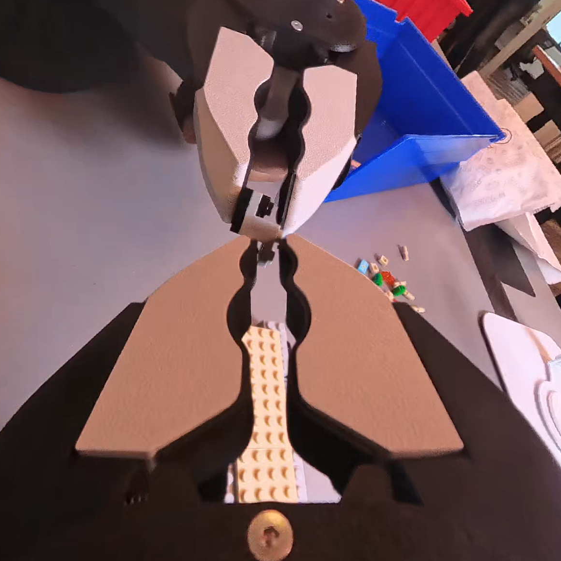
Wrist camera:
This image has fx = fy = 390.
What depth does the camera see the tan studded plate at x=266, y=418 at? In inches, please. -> 8.1 inches
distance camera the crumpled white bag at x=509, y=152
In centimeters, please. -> 51.6 centimeters
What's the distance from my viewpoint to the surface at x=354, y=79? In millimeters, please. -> 181 millimeters
